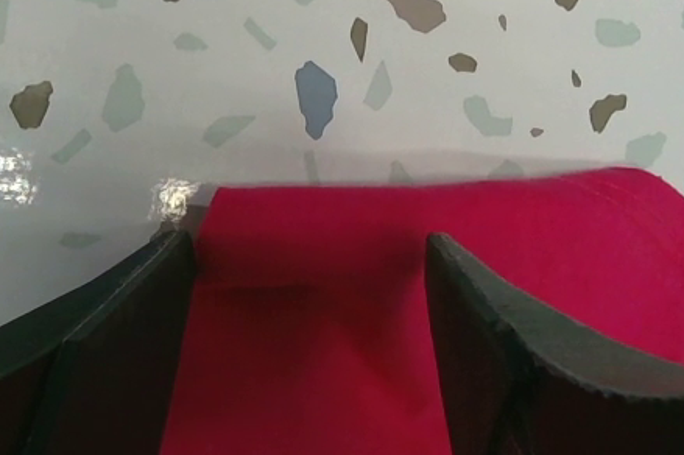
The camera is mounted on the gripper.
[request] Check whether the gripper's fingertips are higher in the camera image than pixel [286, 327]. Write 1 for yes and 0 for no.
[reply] 1
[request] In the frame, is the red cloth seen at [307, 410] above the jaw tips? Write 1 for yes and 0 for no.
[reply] 0
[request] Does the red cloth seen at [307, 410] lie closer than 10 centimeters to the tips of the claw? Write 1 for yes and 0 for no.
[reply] 1
